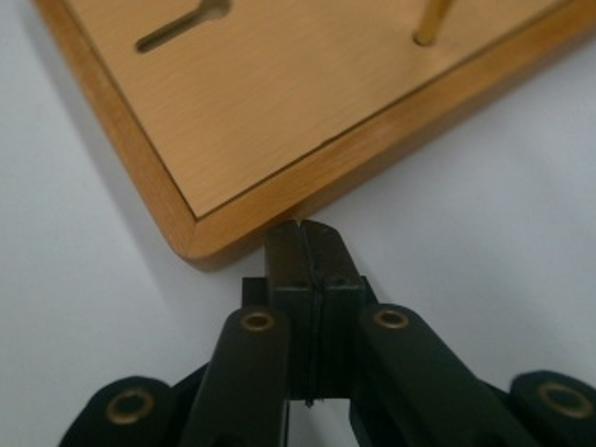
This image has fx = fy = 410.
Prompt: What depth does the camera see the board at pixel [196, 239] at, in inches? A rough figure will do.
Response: 4 inches

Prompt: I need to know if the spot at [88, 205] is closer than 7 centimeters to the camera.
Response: No

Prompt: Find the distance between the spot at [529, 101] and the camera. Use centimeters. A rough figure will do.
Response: 13 centimeters

